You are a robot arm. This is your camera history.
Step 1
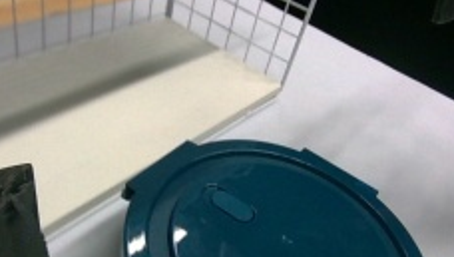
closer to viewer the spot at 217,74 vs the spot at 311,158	spot at 311,158
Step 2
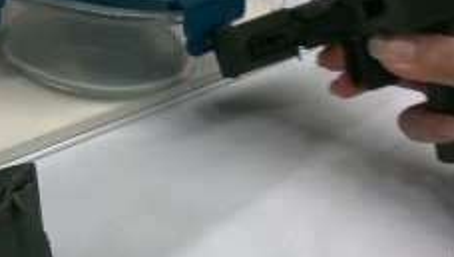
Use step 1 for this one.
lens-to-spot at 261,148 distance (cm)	24.9
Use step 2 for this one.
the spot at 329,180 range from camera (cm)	26.1
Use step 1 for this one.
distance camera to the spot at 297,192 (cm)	22.7
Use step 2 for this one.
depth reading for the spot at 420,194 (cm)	27.4
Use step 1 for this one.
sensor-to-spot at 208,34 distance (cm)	46.1
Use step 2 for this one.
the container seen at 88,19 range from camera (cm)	21.4
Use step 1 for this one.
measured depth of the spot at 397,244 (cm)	21.6
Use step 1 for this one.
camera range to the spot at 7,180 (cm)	7.8
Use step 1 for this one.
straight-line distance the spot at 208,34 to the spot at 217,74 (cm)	7.1
